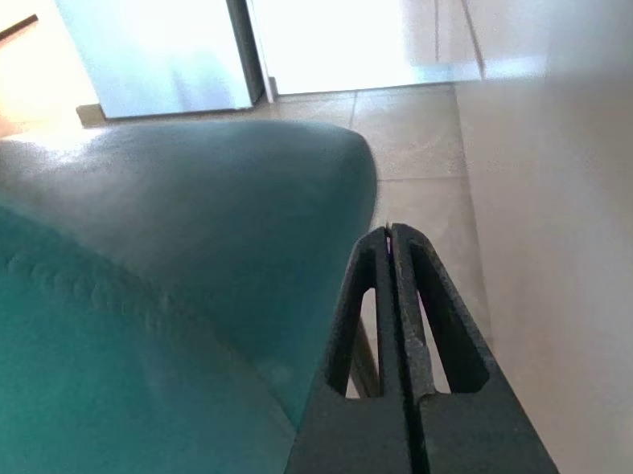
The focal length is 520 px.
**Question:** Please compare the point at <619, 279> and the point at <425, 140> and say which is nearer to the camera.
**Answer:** The point at <619, 279>

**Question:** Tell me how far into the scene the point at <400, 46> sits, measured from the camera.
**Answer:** 1.89 m

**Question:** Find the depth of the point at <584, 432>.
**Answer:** 0.37 m

